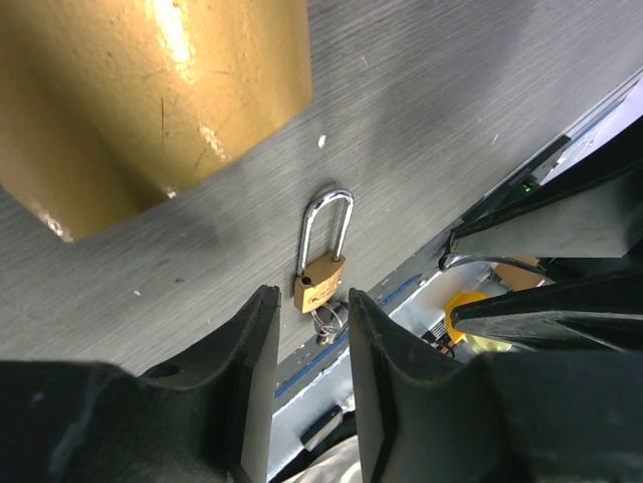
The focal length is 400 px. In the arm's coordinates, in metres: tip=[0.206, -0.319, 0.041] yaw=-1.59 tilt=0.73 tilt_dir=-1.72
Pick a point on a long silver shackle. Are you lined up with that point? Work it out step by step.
Long silver shackle: pixel (305, 234)
Spot straight below the gripper: (266, 244)
Error right in the picture ≈ 0.018 m
Error up in the picture ≈ -0.008 m (measured in the arm's xy plane; from this camera angle, the point appears above the landing spot)
Picture right, in the arm's axes = (cos(yaw), sin(yaw)) = (cos(-1.59), sin(-1.59)) = (-0.019, -1.000)
Picture up, in the arm's axes = (-sin(yaw), cos(yaw)) = (1.000, -0.019)
Move = error right × picture right + error up × picture up = 0.018 × (-0.019, -1.000) + (-0.008) × (1.000, -0.019) = (-0.008, -0.018) m
New position = tip + move = (0.206, -0.319) + (-0.008, -0.018) = (0.198, -0.337) m
Length of the move = √((-0.008)² + (-0.018)²) = 0.01970 m
Lined up (within 0.02 m)? 0.01970 < 0.02, so yes
